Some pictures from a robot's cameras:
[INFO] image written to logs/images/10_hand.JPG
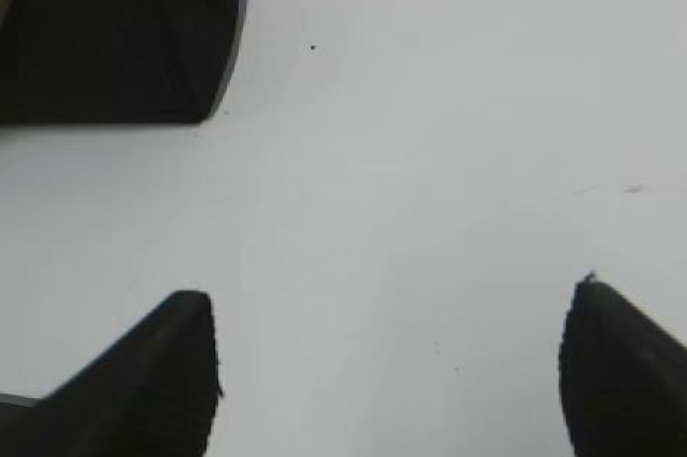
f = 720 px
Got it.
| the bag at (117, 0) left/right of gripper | left |
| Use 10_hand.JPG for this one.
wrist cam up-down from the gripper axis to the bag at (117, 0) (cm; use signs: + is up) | 1.1 |
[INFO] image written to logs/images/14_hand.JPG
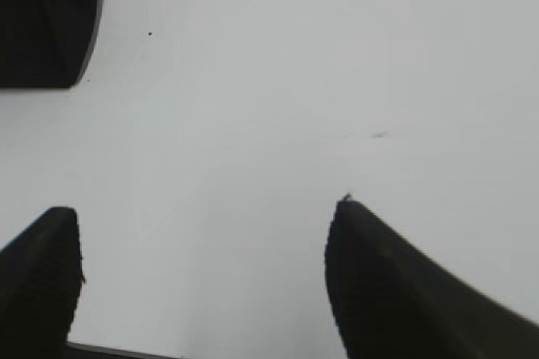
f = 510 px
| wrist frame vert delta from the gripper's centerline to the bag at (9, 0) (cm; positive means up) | 1.1 |
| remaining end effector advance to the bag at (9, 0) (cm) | 27.5 |
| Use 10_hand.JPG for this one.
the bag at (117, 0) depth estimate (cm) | 36.3 |
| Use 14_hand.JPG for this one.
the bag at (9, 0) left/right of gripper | left |
